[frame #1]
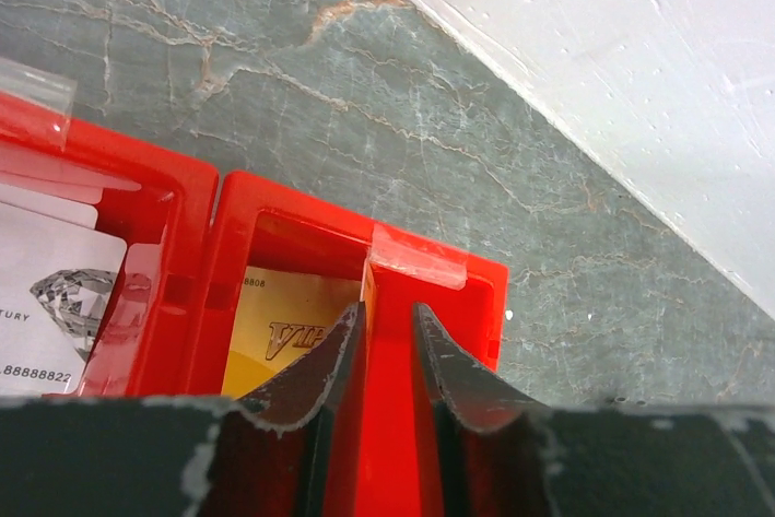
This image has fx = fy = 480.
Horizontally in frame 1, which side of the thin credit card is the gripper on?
right
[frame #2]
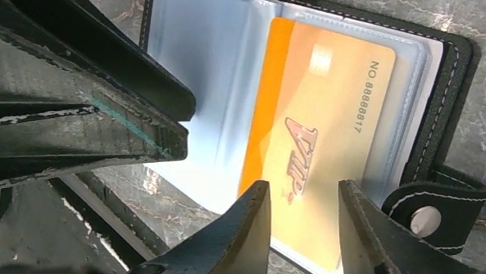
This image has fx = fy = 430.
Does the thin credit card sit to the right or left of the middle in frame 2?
right
